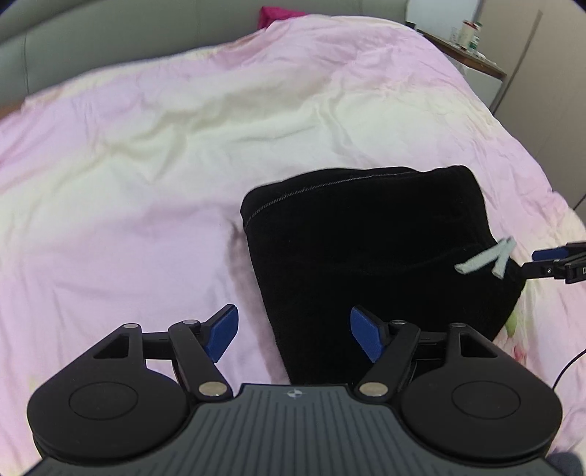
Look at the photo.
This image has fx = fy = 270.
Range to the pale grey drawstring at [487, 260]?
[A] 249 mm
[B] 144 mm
A
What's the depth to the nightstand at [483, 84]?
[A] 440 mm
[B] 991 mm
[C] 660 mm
B
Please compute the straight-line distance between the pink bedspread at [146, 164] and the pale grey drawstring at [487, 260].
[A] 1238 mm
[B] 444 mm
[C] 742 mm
B
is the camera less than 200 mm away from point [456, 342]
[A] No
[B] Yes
B
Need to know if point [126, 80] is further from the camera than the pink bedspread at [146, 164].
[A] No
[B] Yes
B
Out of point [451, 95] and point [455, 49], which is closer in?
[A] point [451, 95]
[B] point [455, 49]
A
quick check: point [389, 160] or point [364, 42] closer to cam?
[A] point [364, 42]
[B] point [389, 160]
B
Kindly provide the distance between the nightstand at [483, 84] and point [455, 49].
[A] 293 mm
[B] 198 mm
A
